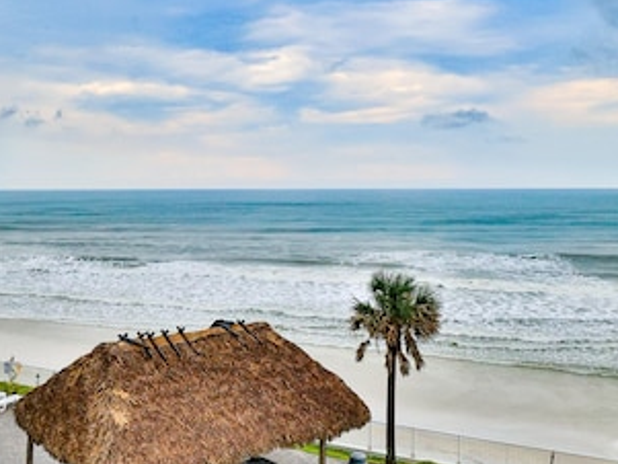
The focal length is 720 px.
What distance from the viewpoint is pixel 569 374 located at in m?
29.3

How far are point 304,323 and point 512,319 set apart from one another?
1098cm

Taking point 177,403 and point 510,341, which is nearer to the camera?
point 177,403

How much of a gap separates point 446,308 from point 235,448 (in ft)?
100

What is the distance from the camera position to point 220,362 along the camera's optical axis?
14392 millimetres

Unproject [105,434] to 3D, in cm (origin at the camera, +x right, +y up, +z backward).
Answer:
(-342, -339, -1185)

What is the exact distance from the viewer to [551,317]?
40096 mm

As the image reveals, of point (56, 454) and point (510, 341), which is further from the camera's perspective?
point (510, 341)

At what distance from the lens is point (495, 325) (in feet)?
124

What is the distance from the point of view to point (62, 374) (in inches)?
544

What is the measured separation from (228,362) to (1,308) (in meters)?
30.7

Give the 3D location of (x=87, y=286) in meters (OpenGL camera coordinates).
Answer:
(-15.81, -3.92, -49.77)

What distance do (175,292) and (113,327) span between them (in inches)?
465

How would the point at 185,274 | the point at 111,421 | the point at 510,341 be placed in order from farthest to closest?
the point at 185,274 > the point at 510,341 > the point at 111,421

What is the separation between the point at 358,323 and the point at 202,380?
5.12m

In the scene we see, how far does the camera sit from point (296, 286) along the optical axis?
51.0 meters

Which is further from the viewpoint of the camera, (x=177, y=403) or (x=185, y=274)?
(x=185, y=274)

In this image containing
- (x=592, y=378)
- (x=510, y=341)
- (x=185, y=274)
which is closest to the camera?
(x=592, y=378)

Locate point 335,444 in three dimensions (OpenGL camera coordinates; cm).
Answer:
(64, -560, -1938)

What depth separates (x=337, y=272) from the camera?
59.3 metres

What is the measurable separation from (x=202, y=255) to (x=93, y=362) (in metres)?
58.6

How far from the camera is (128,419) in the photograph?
12154mm

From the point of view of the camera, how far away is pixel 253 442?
13252mm
